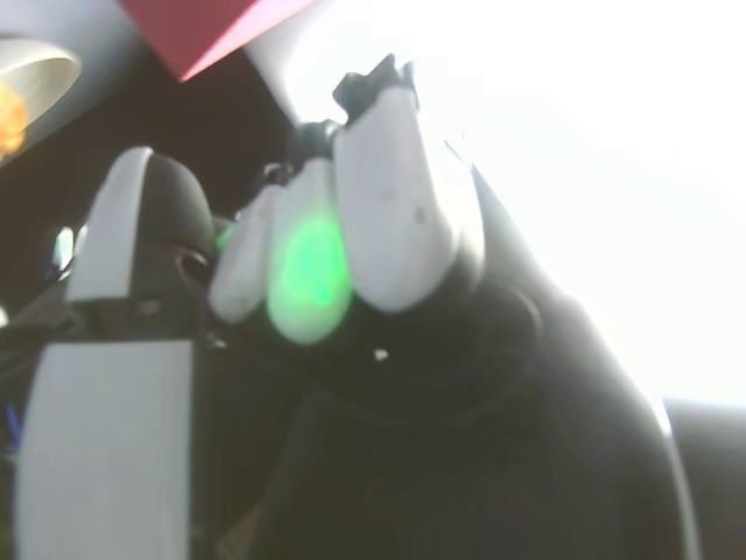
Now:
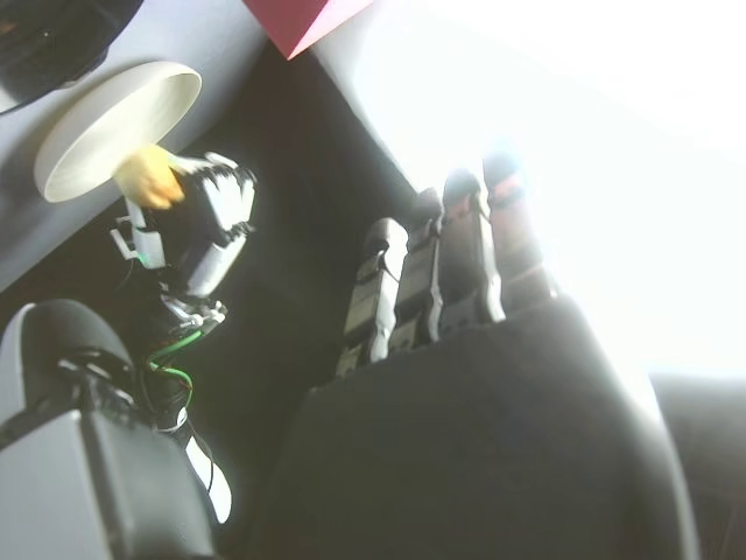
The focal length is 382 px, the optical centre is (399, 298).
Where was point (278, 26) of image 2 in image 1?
[171, 38]
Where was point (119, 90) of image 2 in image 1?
out of view
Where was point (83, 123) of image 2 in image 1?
out of view
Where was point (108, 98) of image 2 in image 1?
out of view
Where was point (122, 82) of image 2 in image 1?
out of view
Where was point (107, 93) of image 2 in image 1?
out of view
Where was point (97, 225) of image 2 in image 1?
out of view
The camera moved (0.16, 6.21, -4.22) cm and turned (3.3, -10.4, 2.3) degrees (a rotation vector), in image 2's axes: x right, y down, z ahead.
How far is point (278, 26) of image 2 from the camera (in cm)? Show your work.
Match in image 1: (171, 38)
Lens distortion: small
Without the rotation = (171, 38) rotated by (-3.3, 10.4, -2.3) degrees = (254, 96)
Disparity in y = 96 - 26 = 70 px
Pixels from centre = 96 - 298 = -202 px
Depth = (focal length * move down - pixels from centre * move ahead) / disparity = (382 * 6.21 - (-202) * (-4.22)) / 70 = (2372.22 - 852.44) / 70 = 1519.78 / 70 = 21.7 cm
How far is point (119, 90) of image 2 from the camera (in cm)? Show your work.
Match in image 1: out of view, so can't triangulate
Estimated depth ~ 30.5 cm
